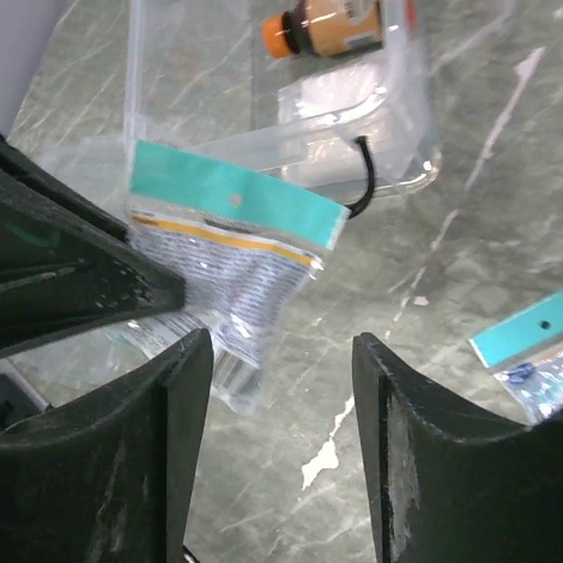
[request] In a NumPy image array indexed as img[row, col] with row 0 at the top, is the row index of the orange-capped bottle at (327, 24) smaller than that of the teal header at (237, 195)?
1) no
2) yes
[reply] 2) yes
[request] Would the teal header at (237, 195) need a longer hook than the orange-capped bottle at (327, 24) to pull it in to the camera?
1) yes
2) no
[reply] 2) no
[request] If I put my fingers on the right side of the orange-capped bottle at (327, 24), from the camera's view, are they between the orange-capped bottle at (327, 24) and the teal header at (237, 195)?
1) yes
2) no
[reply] 2) no
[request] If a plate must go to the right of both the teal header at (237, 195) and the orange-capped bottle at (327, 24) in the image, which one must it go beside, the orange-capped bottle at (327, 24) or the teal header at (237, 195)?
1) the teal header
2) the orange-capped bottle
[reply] 2) the orange-capped bottle
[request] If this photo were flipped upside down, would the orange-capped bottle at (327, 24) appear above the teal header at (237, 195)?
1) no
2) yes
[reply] 1) no
